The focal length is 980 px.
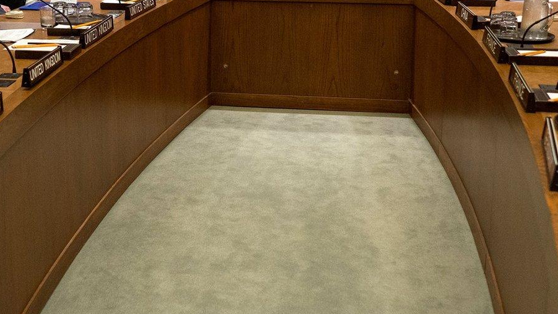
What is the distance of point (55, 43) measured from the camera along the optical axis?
9.74 ft

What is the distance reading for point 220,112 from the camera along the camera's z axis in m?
5.01

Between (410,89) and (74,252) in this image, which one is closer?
(74,252)

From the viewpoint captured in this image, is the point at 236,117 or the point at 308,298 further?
the point at 236,117

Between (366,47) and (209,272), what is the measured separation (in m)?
2.20

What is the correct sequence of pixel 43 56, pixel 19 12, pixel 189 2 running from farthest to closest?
pixel 189 2
pixel 19 12
pixel 43 56

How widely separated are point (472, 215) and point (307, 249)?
0.61 meters

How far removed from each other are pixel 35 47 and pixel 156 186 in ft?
3.48

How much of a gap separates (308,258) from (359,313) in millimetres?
400

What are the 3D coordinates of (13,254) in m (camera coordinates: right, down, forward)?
(-0.67, 0.25, 2.42)

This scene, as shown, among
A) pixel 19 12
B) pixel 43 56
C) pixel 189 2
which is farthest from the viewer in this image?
pixel 189 2

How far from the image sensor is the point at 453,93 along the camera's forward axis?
400cm

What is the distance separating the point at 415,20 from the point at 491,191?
1.97 meters

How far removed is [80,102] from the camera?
9.97 feet

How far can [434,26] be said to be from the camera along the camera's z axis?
446 cm

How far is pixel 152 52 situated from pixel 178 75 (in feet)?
1.55

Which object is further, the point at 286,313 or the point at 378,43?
the point at 378,43

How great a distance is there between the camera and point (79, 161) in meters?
3.07

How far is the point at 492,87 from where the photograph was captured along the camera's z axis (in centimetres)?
310

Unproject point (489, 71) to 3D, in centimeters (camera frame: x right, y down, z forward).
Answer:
(65, -27, 313)

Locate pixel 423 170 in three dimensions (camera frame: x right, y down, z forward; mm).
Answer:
(592, 51, 4186)

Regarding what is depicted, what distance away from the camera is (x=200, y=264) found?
3.13 meters

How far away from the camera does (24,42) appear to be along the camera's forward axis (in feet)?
9.93
